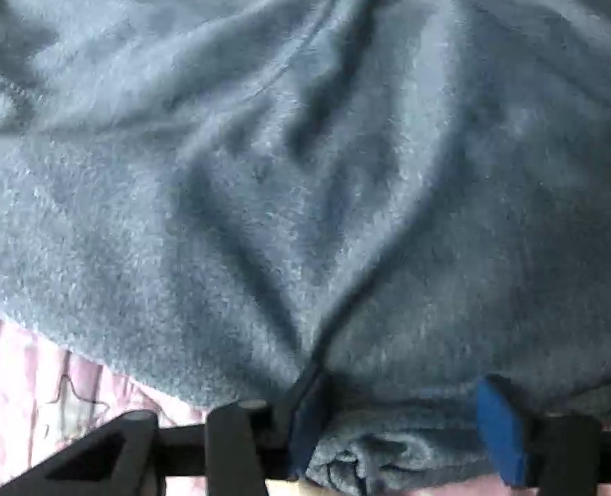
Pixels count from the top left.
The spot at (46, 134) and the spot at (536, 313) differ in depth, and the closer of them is the spot at (536, 313).
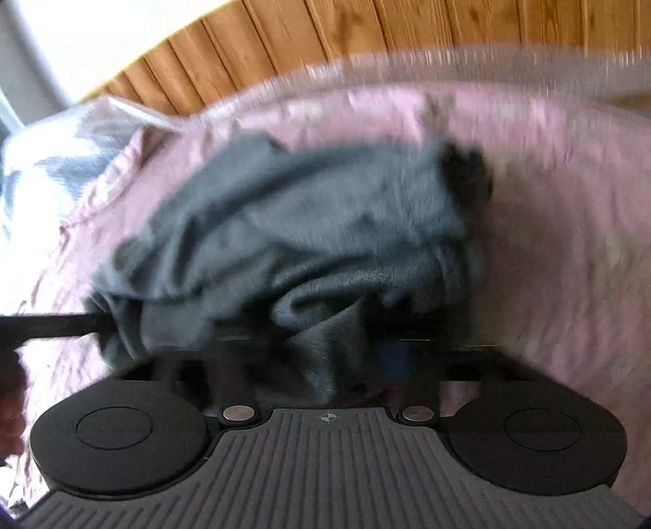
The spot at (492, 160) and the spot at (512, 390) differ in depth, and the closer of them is the spot at (512, 390).
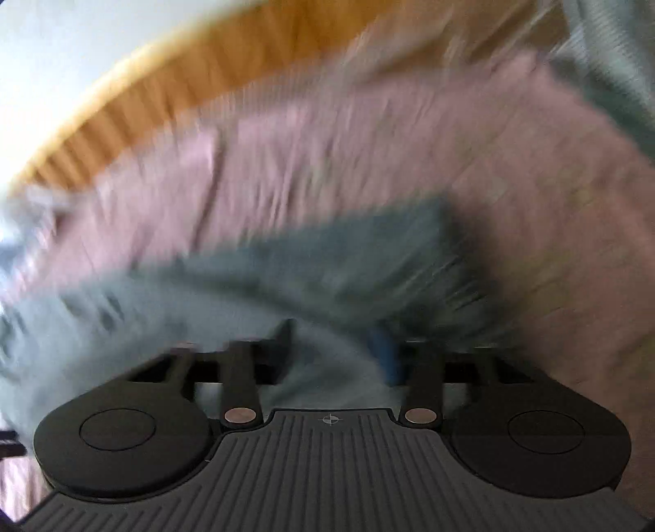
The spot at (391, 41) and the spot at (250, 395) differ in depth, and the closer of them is the spot at (250, 395).
